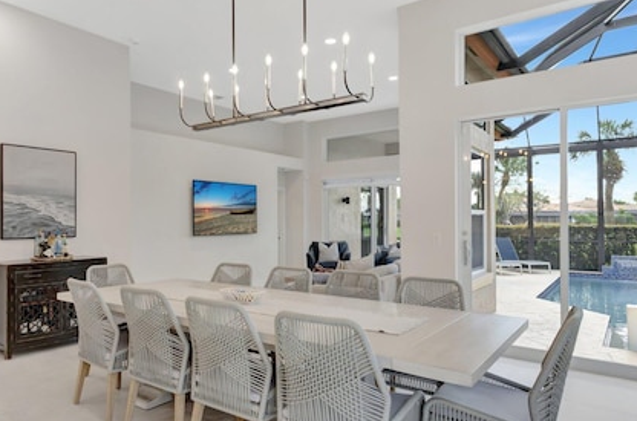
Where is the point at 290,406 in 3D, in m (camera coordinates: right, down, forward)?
(-0.13, 0.84, 2.04)

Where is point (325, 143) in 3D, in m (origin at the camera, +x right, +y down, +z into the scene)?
(0.11, -1.36, 9.72)

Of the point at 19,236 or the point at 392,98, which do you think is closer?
the point at 19,236

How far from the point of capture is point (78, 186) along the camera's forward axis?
4.95 metres

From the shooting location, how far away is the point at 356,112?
30.0 feet

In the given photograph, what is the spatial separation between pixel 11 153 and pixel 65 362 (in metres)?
2.05

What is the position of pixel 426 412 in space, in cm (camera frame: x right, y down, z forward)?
(46, 87, 212)

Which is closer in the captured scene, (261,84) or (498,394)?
(498,394)

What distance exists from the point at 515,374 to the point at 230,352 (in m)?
2.68

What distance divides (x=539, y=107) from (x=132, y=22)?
158 inches

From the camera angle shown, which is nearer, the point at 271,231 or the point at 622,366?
the point at 622,366

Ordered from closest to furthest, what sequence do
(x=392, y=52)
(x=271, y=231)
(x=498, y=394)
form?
(x=498, y=394) → (x=392, y=52) → (x=271, y=231)

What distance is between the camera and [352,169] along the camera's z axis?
930cm

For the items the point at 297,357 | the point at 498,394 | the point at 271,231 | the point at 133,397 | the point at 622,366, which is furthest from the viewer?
the point at 271,231

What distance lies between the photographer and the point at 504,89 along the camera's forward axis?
435cm

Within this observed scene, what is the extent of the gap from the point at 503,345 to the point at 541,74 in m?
2.86

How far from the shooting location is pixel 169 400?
3226 millimetres

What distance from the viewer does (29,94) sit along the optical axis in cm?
453

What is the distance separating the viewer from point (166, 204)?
6980mm

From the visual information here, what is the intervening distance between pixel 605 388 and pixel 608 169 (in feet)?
5.53

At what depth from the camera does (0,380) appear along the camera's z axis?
3508 mm

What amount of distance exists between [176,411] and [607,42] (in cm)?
416

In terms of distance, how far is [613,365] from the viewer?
399cm
